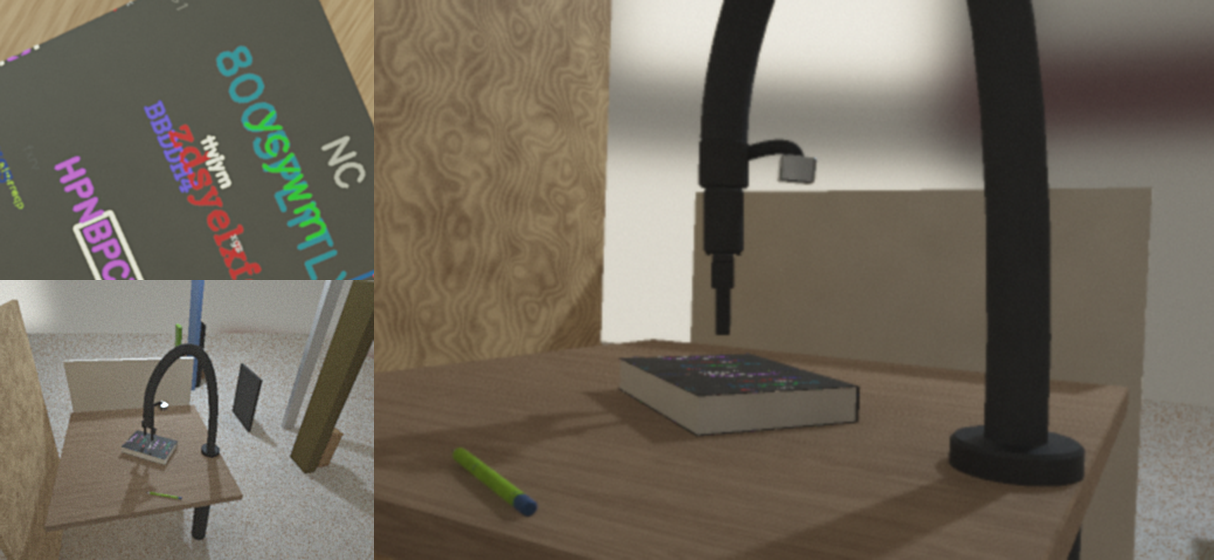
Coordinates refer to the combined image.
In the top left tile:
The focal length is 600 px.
Compute the norm of the vector from the spot at pixel <357, 236> to the book at <85, 257>.
(A) 4.6 cm (B) 7.7 cm
=> B
Compute the norm of the vector from the spot at pixel <95, 165> to the spot at pixel <340, 185>.
(A) 6.9 cm (B) 13.6 cm
=> A
Compute the norm of the vector from the spot at pixel <332, 67> to the spot at pixel <71, 224>.
(A) 16.8 cm (B) 8.6 cm
=> B
Compute the norm of the vector from the spot at pixel <4, 50> to the spot at pixel <89, 216>.
(A) 6.9 cm (B) 3.2 cm (C) 14.8 cm
=> A
Check whether the distance from the camera to the book at <85, 257> exceeds 33 cm.
(A) No (B) Yes
=> A
What's the distance from my viewpoint to the spot at pixel <357, 236>?
(A) 57.2 cm (B) 18.2 cm (C) 32.3 cm (D) 10.3 cm
=> B
